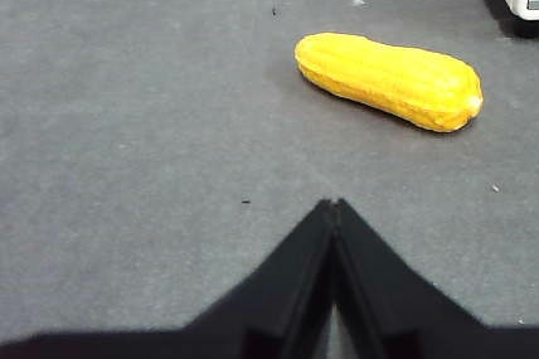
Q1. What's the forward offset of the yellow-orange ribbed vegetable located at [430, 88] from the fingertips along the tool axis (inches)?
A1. 8.0 in

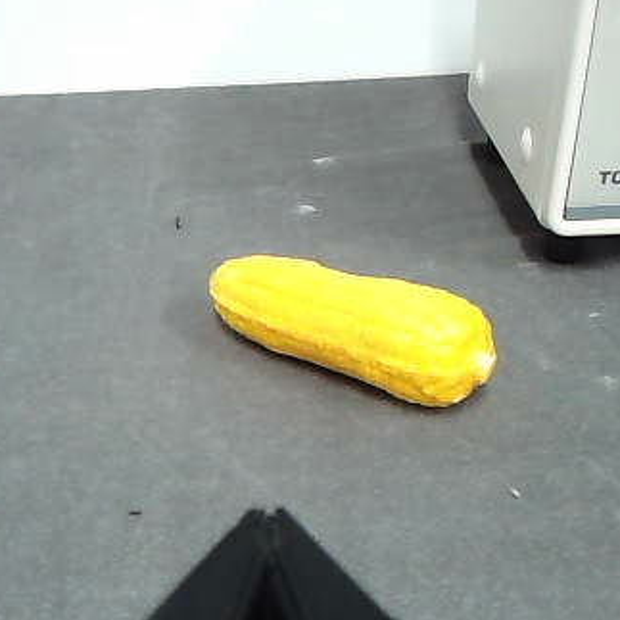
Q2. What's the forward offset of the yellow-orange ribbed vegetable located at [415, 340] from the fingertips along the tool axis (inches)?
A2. 8.0 in

